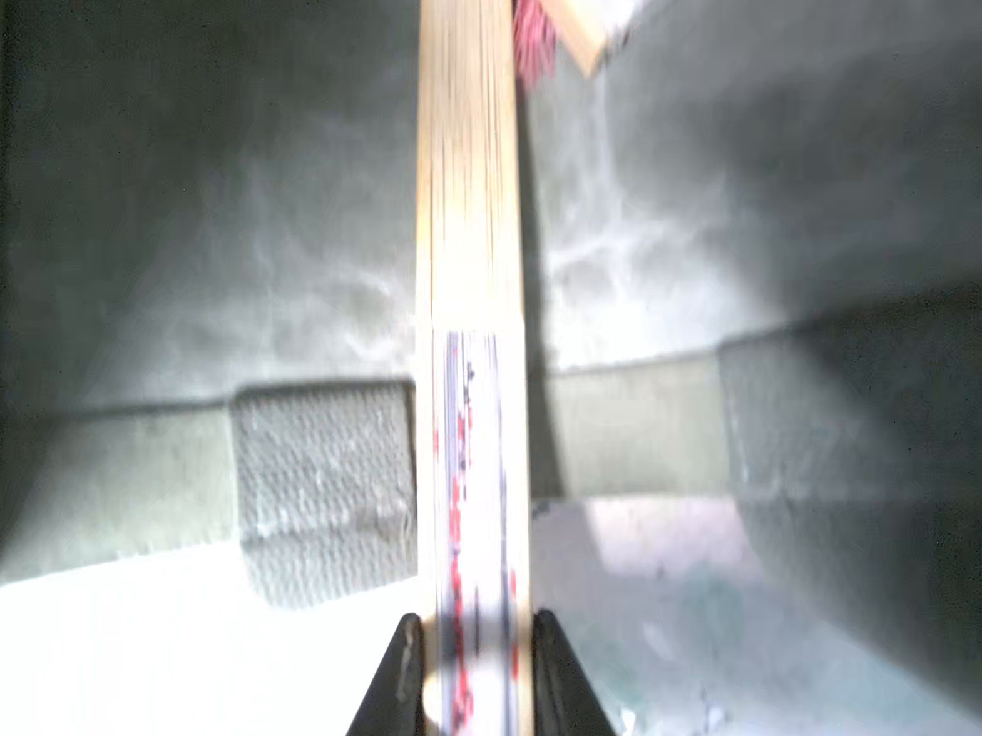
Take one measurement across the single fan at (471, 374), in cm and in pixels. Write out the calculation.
Physical size ≈ 2.3 cm
Edge pixels: (413, 376), (525, 374)
Size in the image = sqrt((525 - 413)^2 + (376 - 374)^2) = 112 px
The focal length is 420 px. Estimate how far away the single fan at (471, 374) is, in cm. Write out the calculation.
Distance from the camera = focal length * physical size / size in the image = 420 * 2.3 / 112 = 8.6 cm
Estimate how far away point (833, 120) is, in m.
0.093
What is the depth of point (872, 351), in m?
0.091
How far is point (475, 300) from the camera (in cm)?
8.6
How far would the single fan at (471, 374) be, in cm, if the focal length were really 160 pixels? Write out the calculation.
Distance from the camera = focal length * physical size / size in the image = 160 * 2.3 / 112 = 3.3 cm
